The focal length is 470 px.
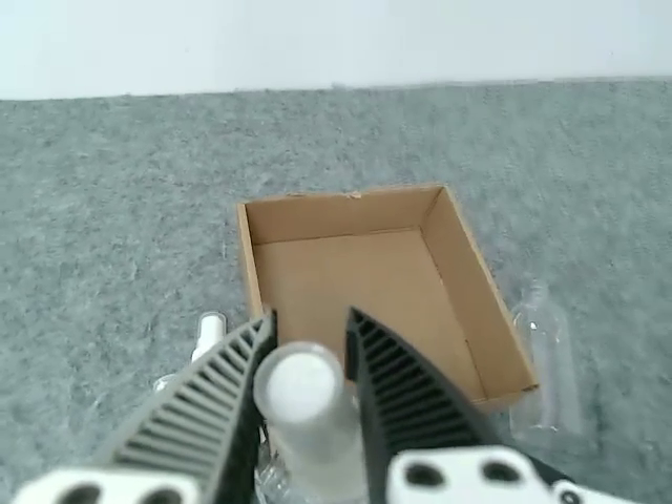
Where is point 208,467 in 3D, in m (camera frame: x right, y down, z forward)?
(-0.021, 0.035, 0.079)

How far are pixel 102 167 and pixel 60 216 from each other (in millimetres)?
59

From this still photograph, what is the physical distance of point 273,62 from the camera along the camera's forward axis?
0.495m

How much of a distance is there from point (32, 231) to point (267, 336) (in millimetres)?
337

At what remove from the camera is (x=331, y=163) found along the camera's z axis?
17.46 inches

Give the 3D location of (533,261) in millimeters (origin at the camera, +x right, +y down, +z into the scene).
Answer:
(166, 5, 398)

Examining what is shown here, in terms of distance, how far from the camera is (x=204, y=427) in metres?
0.088

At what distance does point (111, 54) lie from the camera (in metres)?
0.464

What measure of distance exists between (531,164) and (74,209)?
413 millimetres

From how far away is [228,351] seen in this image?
0.363 feet

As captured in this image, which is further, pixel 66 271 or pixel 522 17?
pixel 522 17

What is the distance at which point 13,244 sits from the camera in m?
0.362

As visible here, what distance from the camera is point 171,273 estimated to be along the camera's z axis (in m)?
0.363

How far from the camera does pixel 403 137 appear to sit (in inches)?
18.44

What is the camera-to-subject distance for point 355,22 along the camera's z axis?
1.581 ft

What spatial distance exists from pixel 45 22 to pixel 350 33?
28.5 centimetres

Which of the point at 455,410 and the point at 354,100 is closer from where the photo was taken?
the point at 455,410

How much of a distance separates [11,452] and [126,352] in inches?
3.31

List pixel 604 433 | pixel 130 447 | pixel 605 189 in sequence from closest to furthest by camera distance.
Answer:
pixel 130 447
pixel 604 433
pixel 605 189

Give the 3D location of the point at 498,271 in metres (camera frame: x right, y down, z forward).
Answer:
(0.133, 0.012, 0.388)

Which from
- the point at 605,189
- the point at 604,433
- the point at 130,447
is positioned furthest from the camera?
the point at 605,189

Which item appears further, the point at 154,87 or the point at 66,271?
the point at 154,87
